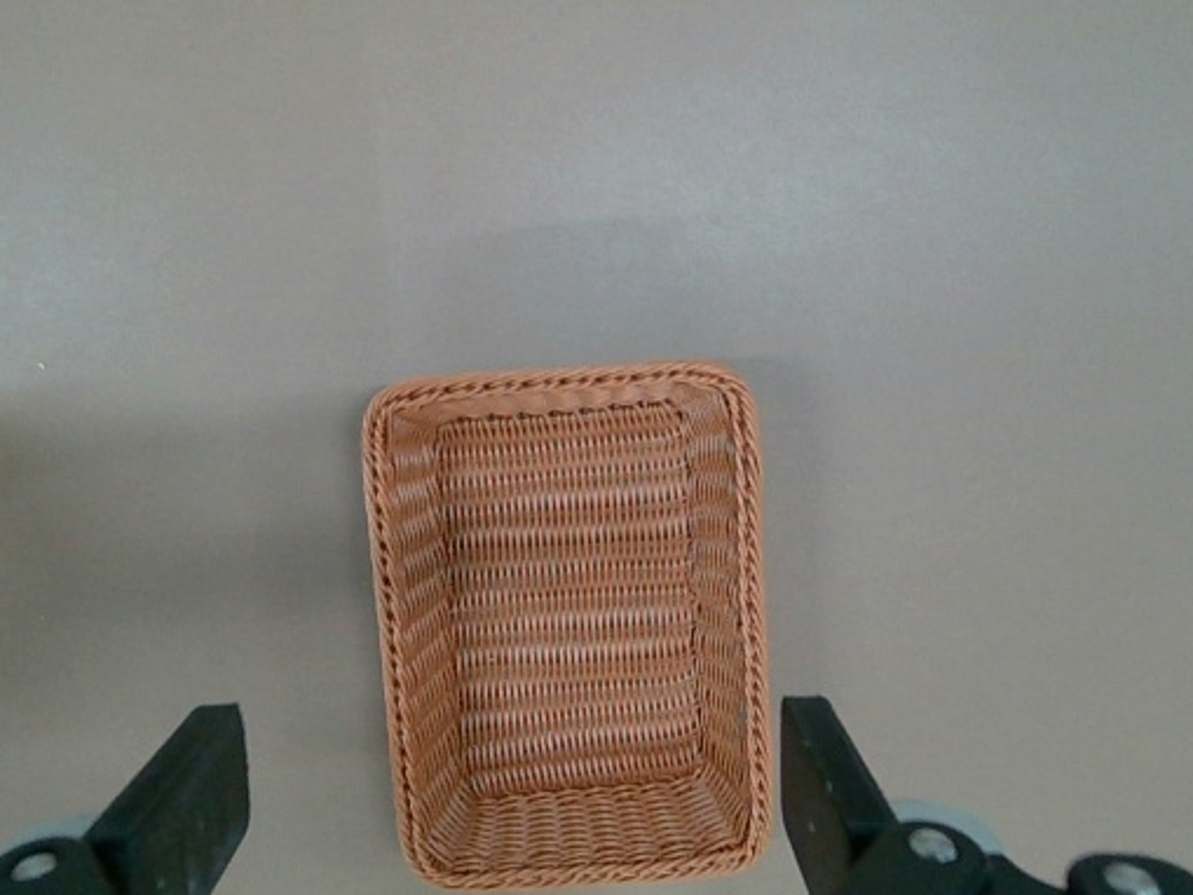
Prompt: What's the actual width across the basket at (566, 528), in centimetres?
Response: 24.4 centimetres or so.

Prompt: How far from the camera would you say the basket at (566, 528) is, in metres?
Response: About 0.626 metres.

